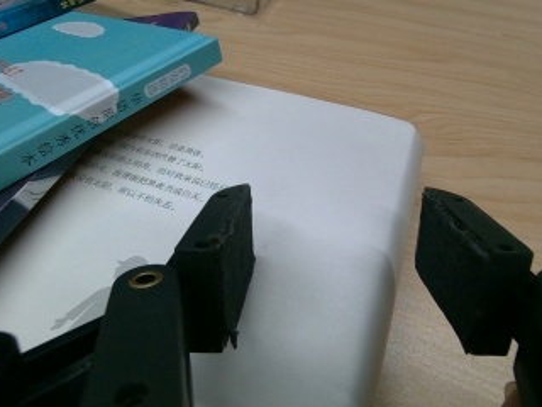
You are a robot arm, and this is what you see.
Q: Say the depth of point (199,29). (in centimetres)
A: 28.6 centimetres
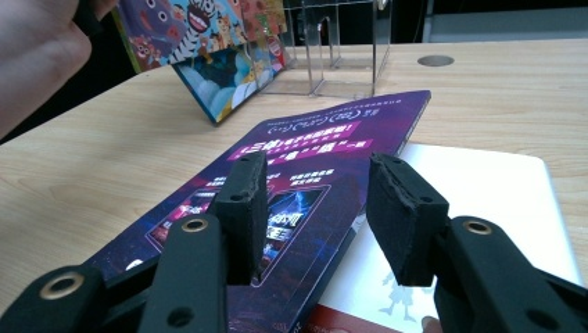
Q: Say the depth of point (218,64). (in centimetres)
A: 37.7 centimetres
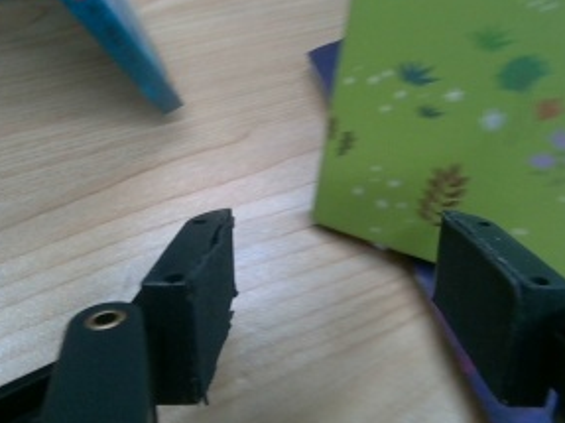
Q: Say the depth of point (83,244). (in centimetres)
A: 12.4 centimetres
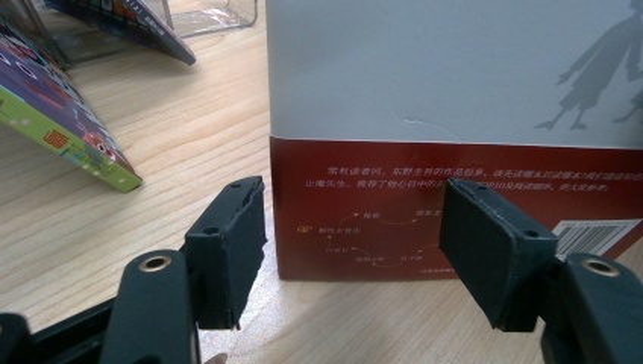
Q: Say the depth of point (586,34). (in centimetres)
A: 8.2 centimetres
